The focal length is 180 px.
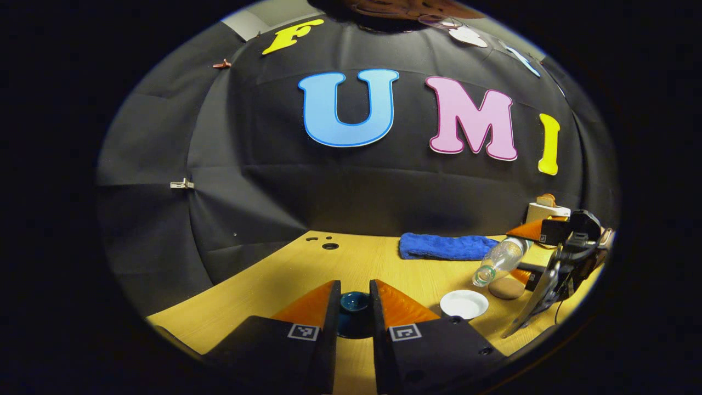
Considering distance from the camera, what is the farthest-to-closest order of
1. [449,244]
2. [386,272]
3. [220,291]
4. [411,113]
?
[449,244] > [411,113] > [386,272] > [220,291]

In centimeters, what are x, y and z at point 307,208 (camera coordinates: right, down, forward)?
(-16.1, 3.5, 64.0)

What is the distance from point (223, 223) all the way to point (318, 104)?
1.962ft

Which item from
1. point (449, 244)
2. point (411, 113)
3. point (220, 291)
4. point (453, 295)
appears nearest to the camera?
point (453, 295)

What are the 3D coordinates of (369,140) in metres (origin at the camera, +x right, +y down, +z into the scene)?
(0.054, -0.196, 0.479)

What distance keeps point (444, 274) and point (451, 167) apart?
1.142 feet

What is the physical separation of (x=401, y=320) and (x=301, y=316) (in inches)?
2.31

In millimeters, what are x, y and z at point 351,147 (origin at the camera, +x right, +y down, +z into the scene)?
(4, -179, 503)

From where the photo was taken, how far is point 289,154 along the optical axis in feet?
1.796

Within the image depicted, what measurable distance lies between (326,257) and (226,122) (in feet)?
2.198

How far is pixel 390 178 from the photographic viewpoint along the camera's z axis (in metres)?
0.523

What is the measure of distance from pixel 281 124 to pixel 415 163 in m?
0.456

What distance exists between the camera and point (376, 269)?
405mm

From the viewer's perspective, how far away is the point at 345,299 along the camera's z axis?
117 mm

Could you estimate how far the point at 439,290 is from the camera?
28.6 centimetres

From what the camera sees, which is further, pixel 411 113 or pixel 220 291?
pixel 411 113

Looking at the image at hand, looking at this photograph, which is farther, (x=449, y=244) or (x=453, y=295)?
(x=449, y=244)

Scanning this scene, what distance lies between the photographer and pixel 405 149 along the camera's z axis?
1.571ft

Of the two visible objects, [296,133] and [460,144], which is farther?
[296,133]

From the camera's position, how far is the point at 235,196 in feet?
1.883

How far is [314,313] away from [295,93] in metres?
0.627

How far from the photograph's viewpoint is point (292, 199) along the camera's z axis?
2.067 ft

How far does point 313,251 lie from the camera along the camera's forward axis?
0.514 metres
